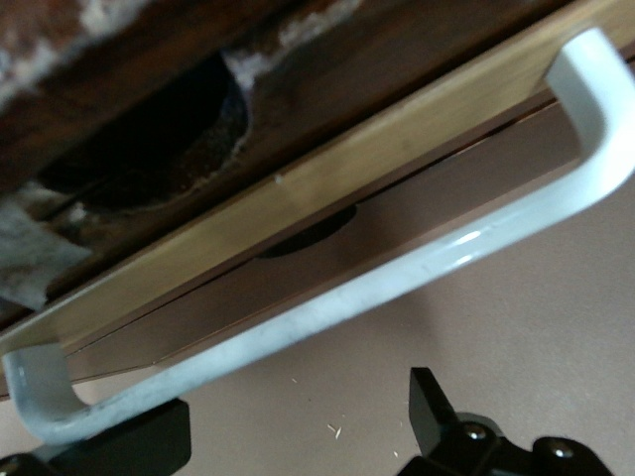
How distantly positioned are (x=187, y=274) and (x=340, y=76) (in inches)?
2.79

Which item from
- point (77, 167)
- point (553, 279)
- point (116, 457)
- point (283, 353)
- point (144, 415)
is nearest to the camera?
point (77, 167)

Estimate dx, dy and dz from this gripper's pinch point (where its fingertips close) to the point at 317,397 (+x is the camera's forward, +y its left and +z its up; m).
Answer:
(0.075, -0.009, -0.034)

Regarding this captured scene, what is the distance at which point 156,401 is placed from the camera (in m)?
0.095

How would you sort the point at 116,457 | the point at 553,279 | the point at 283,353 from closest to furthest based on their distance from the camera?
1. the point at 116,457
2. the point at 553,279
3. the point at 283,353

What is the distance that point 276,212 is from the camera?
9.6 cm

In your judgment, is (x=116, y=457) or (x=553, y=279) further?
(x=553, y=279)

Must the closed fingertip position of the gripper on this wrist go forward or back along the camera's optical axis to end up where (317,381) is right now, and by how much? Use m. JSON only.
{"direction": "forward", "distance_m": 0.076}

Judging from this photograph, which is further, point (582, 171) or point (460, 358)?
point (460, 358)

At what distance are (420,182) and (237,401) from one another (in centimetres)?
19.4

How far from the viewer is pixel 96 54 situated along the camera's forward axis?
4.4cm

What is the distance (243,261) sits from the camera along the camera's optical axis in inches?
5.79

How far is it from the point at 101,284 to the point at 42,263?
0.85 inches

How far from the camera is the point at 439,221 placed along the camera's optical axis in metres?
0.216

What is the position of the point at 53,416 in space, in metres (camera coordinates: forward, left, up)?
(0.104, 0.073, -0.047)

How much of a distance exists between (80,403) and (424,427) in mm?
108

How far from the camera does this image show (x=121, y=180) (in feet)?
0.229

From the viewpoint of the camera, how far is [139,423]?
11.6 cm

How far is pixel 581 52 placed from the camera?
0.248 ft

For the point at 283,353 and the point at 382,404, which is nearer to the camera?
the point at 382,404

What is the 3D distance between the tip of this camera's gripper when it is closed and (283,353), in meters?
0.088

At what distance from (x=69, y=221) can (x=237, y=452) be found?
0.752ft

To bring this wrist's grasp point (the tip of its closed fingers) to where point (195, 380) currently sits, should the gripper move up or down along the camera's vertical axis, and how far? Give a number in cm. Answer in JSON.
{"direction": "up", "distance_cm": 2.9}

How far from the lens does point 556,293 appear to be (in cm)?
20.7

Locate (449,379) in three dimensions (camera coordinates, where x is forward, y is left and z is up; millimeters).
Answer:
(217, -73, -78)

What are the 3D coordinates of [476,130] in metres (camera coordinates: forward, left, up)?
(0.111, -0.045, 0.032)

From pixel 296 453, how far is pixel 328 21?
247mm
